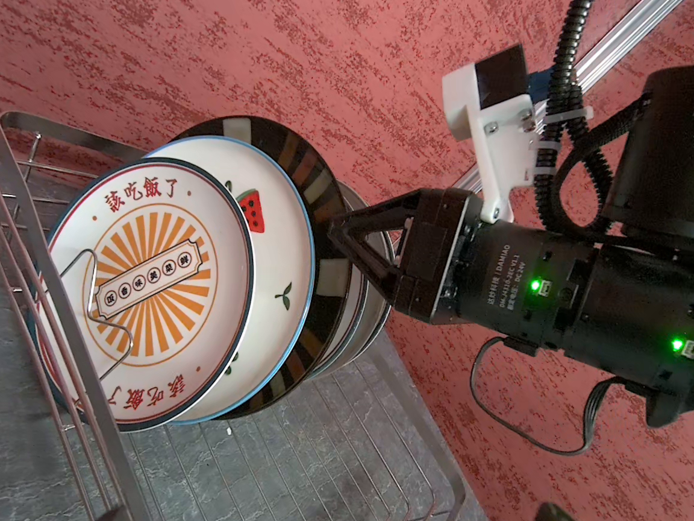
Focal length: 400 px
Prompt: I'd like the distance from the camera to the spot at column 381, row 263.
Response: 25.6 cm

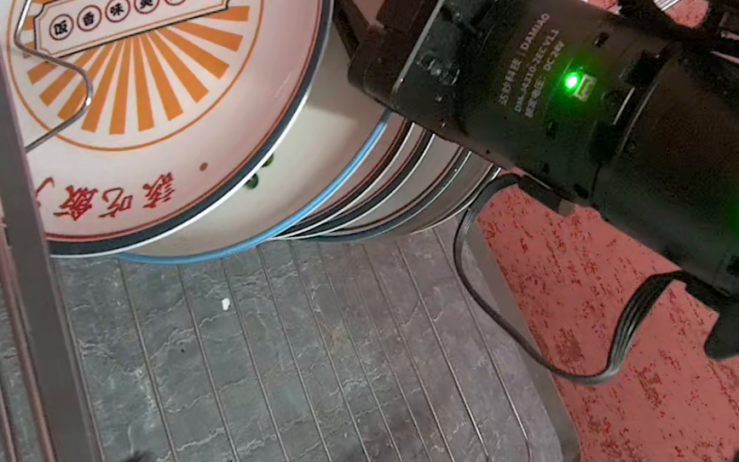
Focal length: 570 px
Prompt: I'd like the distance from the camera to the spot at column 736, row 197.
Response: 13.1 cm

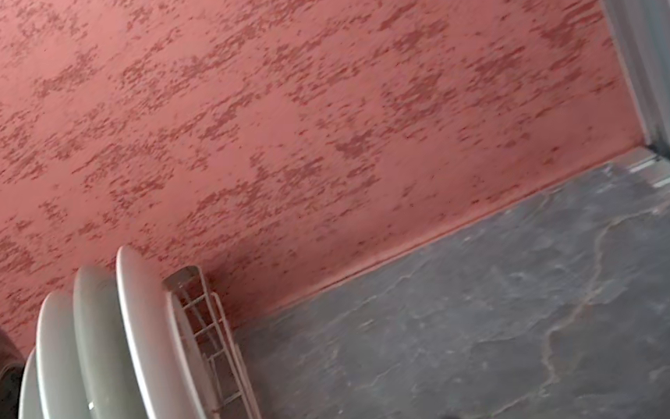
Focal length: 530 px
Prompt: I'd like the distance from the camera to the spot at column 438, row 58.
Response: 53.4 cm

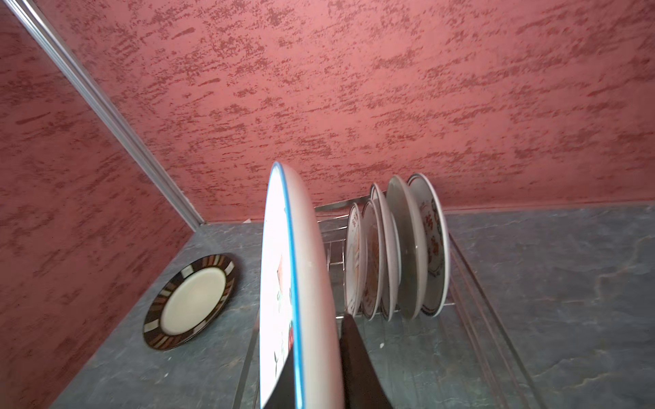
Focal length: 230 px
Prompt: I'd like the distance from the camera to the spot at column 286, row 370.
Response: 6.2 cm

